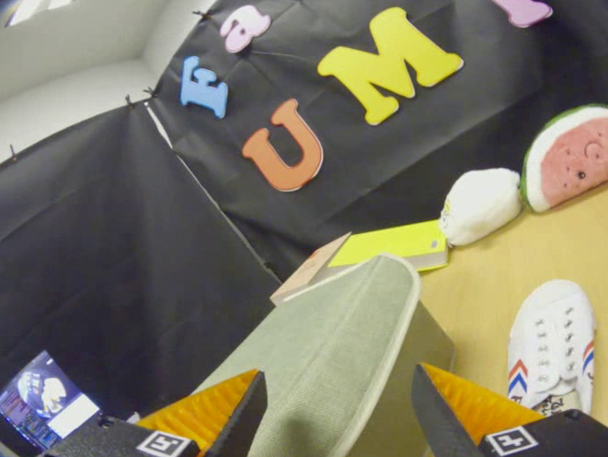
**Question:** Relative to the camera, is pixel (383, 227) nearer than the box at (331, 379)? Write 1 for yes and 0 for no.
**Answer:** 0

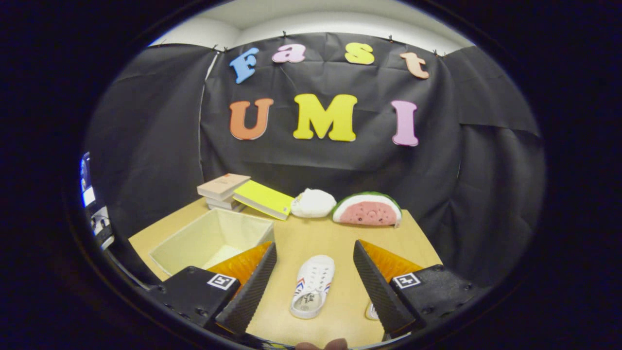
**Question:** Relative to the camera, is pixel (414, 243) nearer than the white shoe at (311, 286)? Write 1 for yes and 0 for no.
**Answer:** 0

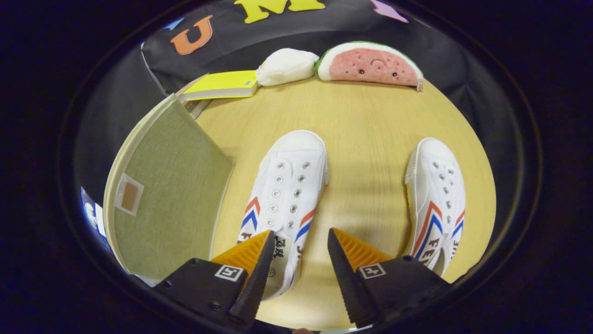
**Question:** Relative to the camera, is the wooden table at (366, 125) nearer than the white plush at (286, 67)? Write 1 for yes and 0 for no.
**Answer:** 1

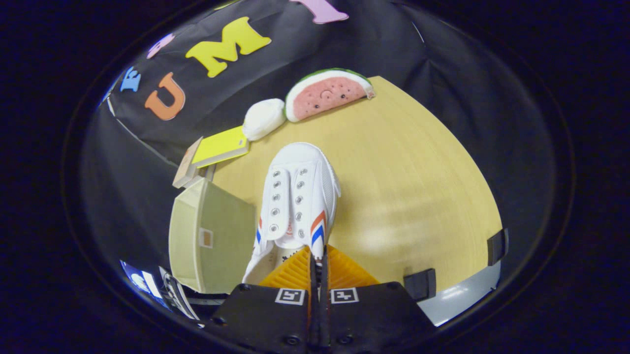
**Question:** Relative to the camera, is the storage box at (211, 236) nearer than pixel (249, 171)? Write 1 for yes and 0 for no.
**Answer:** 1

